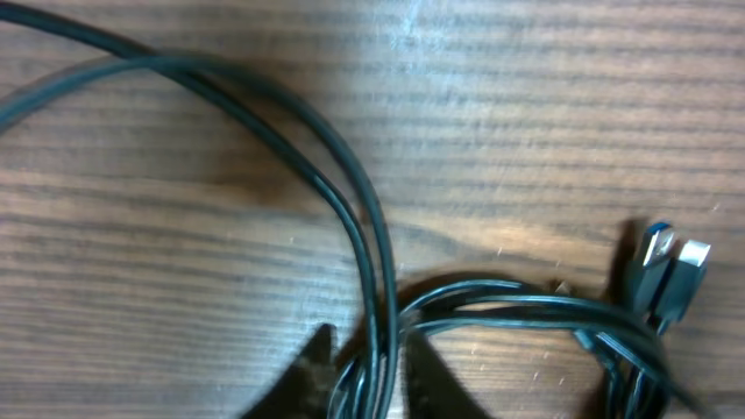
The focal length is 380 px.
If the hand keeps moving straight where it points, how far until the fingertips are level with the connector at (687, 271)?
=> 41mm
To grab the connector at (687, 271), do I steer left or right?
=> right
